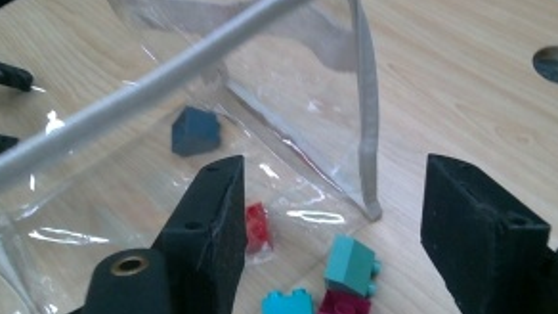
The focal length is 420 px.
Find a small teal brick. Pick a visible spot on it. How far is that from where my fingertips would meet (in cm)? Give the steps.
Where the fingertips would meet: at (331, 189), depth ~ 11.2 cm
Small teal brick: at (287, 311), depth ~ 26.0 cm
Ahead = object depth - fingertip depth = 26.0 - 11.2 = 14.8 cm
Right of the fingertips ~ -1.6 cm
Down from the fingertips ~ 8.7 cm
Straight-line distance = sqrt(ahead**2 + right**2 + down**2) = sqrt(14.8**2 + (-1.6)**2 + 8.7**2) = 17.2 cm
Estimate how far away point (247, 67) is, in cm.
41.2
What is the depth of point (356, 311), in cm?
27.7
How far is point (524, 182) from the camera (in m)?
0.32
